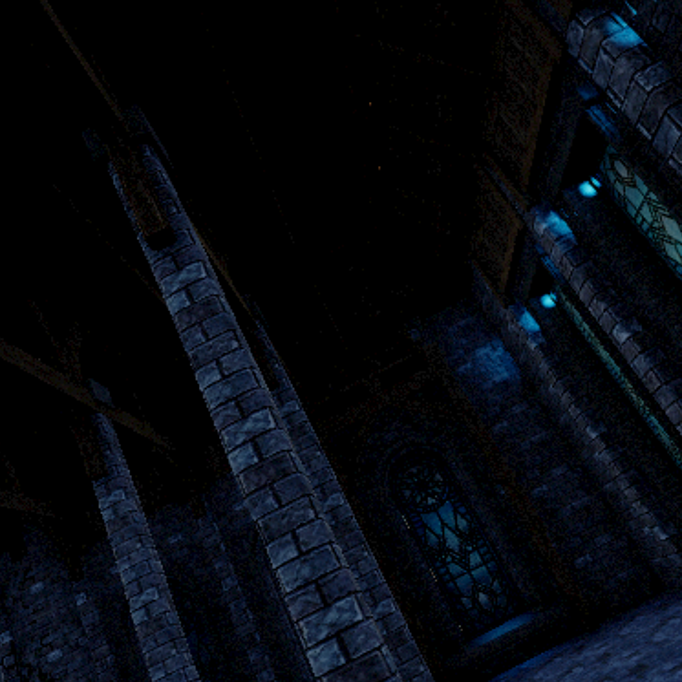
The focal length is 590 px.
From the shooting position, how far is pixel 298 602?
4.11 meters

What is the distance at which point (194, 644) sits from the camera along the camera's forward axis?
11.6 m

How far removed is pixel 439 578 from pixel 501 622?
1417 mm

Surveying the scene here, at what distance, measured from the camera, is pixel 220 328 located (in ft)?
17.0

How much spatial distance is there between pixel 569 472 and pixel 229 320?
29.0ft

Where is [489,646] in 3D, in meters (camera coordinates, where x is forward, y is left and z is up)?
(10.10, -2.69, -5.56)

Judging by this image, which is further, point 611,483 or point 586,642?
point 611,483

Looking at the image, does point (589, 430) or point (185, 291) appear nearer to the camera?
point (185, 291)

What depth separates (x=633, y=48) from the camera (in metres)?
5.69

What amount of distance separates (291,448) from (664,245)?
16.9 feet

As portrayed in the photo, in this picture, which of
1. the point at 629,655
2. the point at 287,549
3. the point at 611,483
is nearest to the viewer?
the point at 287,549

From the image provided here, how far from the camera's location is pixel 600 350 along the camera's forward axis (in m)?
9.69

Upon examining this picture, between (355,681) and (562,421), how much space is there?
887cm

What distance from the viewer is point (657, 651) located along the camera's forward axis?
6702 millimetres

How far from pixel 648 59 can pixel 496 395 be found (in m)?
7.77

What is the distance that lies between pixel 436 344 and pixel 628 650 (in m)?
6.74

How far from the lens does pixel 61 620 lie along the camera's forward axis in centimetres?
1184

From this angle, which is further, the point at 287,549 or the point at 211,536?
the point at 211,536

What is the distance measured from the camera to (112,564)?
12.2 meters

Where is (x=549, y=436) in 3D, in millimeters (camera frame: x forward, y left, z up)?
(11886, -4263, -1994)

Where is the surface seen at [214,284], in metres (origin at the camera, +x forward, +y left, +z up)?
(5.48, 1.17, 0.50)

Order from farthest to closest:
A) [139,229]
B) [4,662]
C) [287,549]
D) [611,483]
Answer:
[4,662] > [611,483] > [139,229] > [287,549]

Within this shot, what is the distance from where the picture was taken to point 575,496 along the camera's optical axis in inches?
446
